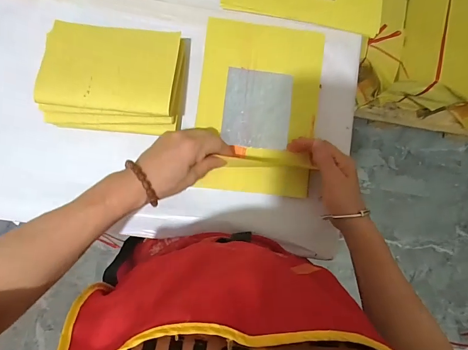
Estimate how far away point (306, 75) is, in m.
0.42
